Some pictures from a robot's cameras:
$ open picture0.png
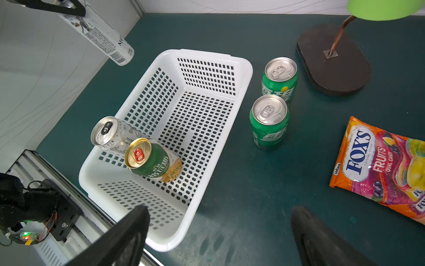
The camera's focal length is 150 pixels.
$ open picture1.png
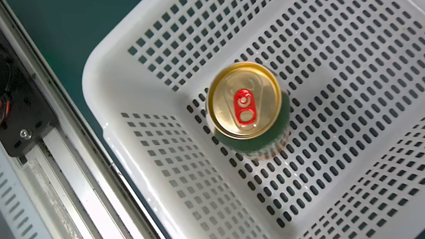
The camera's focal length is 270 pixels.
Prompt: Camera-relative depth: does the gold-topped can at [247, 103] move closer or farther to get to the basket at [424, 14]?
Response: farther

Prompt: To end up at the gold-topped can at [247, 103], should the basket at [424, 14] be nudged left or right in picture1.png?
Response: left

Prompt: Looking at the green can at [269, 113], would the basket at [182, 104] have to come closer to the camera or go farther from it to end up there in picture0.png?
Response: closer

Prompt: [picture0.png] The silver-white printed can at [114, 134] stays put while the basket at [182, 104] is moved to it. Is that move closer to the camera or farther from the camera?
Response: closer

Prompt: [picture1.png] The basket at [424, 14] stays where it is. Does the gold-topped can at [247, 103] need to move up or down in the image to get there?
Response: up

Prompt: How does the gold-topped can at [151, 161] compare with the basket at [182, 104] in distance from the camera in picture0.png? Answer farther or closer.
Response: closer

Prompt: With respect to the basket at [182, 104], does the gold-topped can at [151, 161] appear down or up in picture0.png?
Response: down

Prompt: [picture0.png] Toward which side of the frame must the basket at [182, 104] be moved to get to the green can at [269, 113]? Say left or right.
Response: right

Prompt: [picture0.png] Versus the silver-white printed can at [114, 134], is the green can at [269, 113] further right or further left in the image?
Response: right

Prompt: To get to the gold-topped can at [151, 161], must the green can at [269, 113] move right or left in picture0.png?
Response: left

